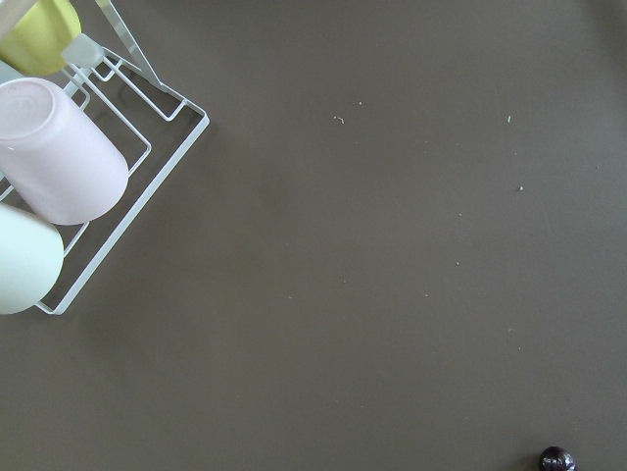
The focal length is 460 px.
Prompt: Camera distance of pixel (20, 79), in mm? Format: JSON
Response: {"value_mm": 278}

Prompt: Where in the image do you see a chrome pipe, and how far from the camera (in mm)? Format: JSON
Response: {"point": null, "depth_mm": null}

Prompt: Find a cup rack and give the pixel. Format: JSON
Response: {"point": [133, 213]}

